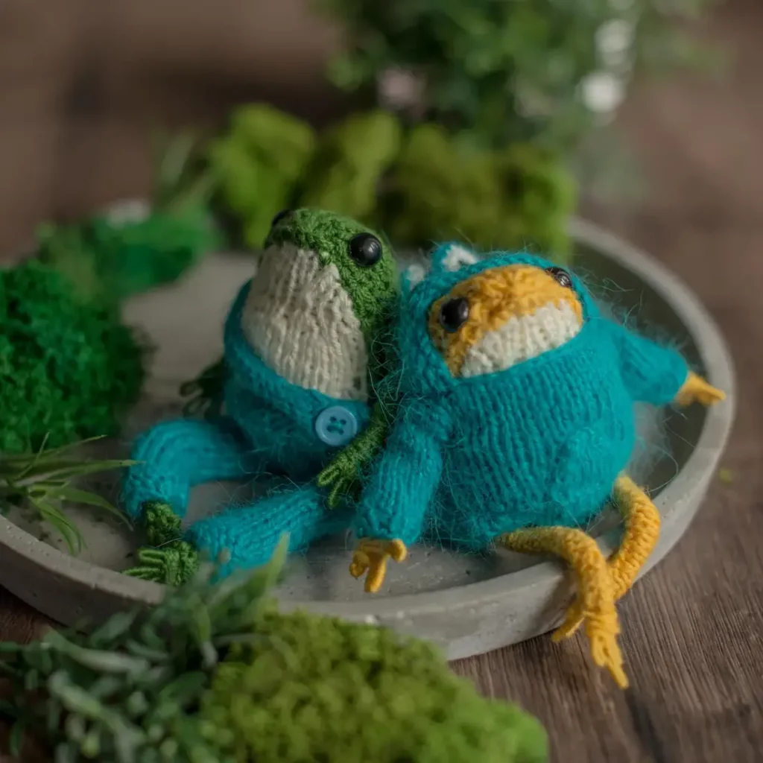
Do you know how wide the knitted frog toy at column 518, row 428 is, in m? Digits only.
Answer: 0.075
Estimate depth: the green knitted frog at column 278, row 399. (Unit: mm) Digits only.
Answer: 329
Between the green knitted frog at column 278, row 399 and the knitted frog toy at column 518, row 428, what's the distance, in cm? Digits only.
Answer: 5.5
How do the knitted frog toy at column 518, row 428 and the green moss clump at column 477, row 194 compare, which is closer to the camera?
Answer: knitted frog toy
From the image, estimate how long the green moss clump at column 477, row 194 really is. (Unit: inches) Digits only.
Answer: 2.1
